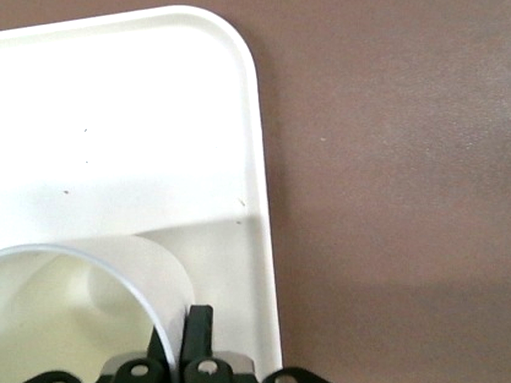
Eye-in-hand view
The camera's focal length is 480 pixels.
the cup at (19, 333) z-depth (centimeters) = 17.4
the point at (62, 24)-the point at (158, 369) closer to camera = point at (158, 369)
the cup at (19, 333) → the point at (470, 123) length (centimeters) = 19.4
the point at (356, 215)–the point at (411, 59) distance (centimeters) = 6.8
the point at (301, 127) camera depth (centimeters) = 20.0
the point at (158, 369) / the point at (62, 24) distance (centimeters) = 14.9
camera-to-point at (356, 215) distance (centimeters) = 20.1
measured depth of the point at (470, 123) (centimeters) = 19.6
